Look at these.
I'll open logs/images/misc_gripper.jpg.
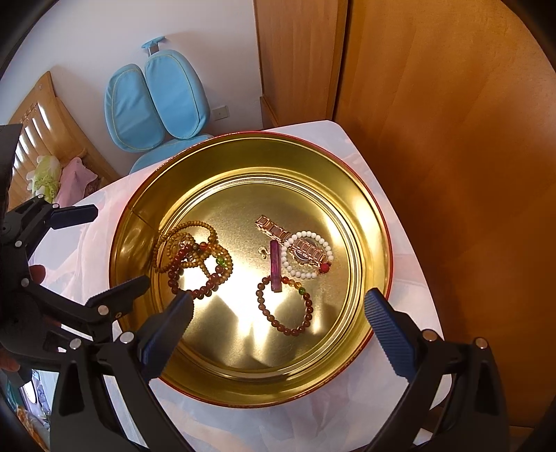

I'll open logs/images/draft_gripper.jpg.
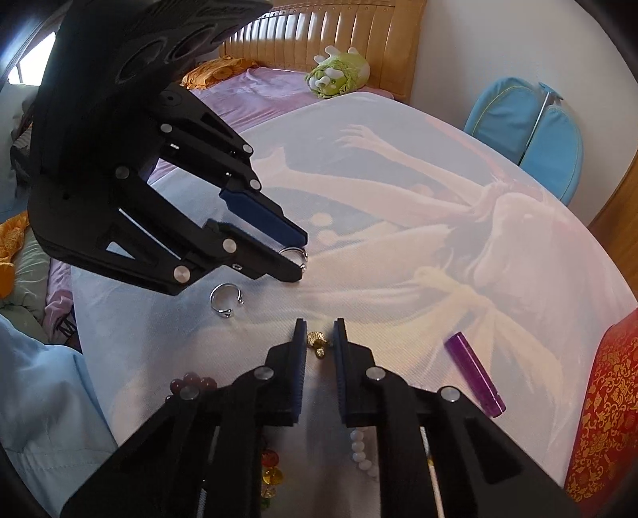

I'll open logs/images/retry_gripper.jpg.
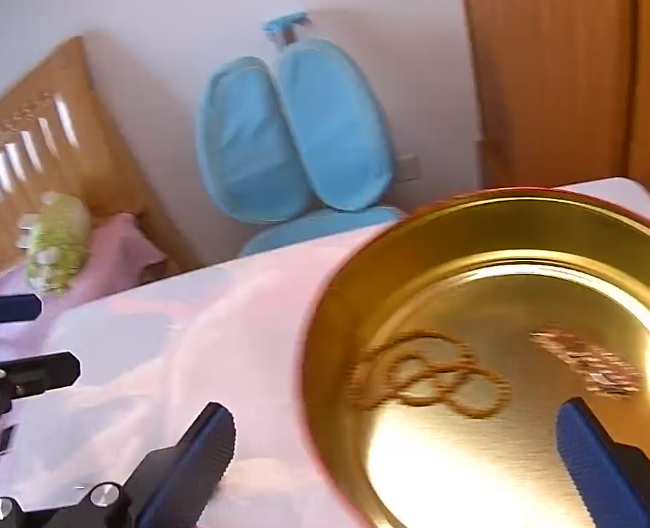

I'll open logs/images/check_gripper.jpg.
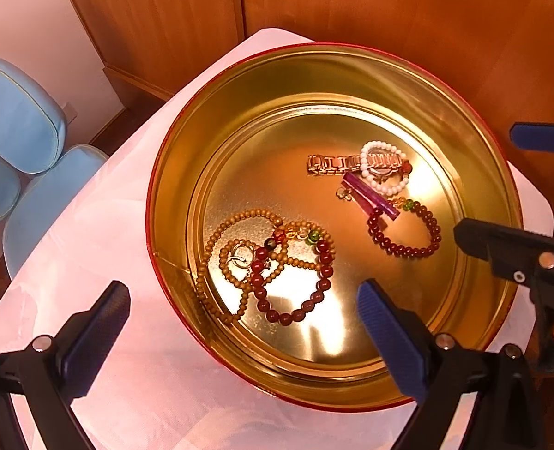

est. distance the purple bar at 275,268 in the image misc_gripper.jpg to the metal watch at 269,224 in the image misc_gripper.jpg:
5.7 cm
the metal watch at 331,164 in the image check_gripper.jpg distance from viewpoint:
24.9 cm
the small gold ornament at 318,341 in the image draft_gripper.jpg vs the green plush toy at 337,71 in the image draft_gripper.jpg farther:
The green plush toy
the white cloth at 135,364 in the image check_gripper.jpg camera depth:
19.2 cm
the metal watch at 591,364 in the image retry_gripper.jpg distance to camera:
25.1 cm
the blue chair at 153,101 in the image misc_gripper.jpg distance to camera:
60.0 cm
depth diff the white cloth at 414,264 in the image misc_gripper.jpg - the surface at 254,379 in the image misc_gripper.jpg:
5.7 cm
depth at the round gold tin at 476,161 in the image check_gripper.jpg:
20.6 cm
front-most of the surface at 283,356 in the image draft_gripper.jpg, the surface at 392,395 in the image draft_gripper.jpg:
The surface at 392,395 in the image draft_gripper.jpg
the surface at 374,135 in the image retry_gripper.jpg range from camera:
84.2 cm
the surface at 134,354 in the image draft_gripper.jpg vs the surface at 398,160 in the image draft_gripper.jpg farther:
The surface at 398,160 in the image draft_gripper.jpg
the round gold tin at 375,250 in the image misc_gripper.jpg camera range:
19.9 cm
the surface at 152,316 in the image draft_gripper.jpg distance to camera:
13.1 cm
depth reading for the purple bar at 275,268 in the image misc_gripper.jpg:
24.4 cm
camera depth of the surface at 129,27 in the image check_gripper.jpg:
54.7 cm
